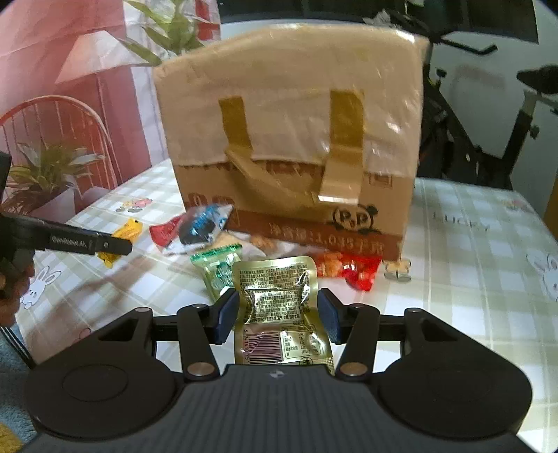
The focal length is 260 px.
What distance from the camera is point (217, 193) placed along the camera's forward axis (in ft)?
1.00

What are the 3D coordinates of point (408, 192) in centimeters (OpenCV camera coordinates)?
(11.3, -3.3, 20.4)

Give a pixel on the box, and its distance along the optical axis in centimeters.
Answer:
(289, 122), 21.4 centimeters

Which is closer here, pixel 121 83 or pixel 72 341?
pixel 72 341

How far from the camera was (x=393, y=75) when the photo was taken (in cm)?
15.6

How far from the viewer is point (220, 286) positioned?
0.22 m

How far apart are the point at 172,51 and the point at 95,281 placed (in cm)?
69.4

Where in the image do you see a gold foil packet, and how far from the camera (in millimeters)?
(276, 303), 129 millimeters

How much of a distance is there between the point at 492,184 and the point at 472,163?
130mm

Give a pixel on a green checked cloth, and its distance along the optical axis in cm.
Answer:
(471, 278), 21.1 cm

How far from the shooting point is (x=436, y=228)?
0.29 m

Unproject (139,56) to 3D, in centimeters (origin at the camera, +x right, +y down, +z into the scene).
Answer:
(-38.0, -47.9, 51.9)

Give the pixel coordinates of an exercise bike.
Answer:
(515, 142)

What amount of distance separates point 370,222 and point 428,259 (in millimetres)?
86

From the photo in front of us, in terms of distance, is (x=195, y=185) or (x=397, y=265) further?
(x=195, y=185)

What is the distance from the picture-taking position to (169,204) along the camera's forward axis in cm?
43.0

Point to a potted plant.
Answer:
(45,181)

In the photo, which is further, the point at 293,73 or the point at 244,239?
the point at 244,239

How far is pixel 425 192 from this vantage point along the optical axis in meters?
0.38

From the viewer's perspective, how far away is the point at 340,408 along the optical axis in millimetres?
43

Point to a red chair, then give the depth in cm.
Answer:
[70, 115], 41.8 cm

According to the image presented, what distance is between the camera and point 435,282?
0.716 ft

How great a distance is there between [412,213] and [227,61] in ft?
0.97
